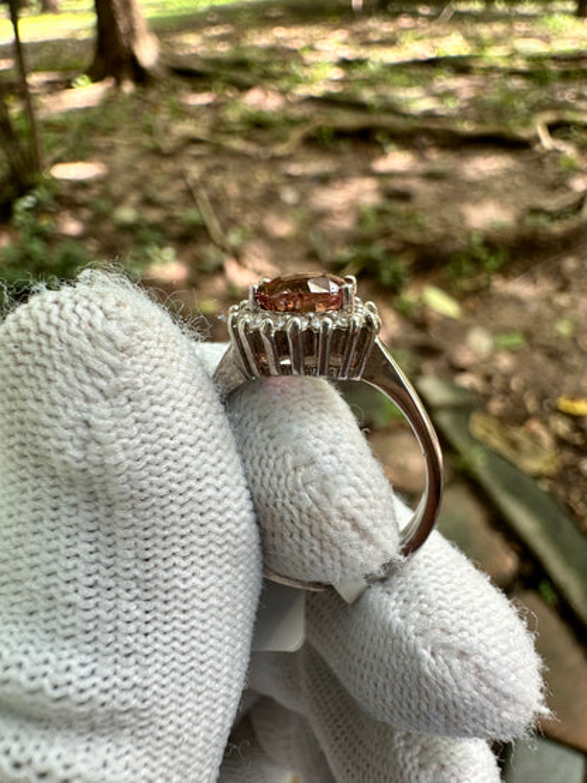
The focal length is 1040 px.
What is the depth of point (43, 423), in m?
0.08
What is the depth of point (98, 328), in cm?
8.3
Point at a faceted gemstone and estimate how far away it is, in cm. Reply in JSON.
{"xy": [301, 294], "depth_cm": 8.9}
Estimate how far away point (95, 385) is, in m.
0.08
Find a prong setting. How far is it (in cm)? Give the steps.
Location: (304, 340)
Edges: (232, 339), (374, 340)
Size in pixels = sqrt((374 - 232)**2 + (340 - 339)**2) = 142 px
Actual size ~ 1.2 cm
Distance from the camera = focal length * actual size / size in pixels = 1040 * 1.2 / 142 = 8.8 cm
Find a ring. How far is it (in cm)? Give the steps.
Location: (330, 354)
Edges: (265, 278), (435, 521)
Size in pixels = sqrt((435 - 265)**2 + (521 - 278)**2) = 297 px
Actual size ~ 2.5 cm
Distance from the camera = focal length * actual size / size in pixels = 1040 * 2.5 / 297 = 8.8 cm
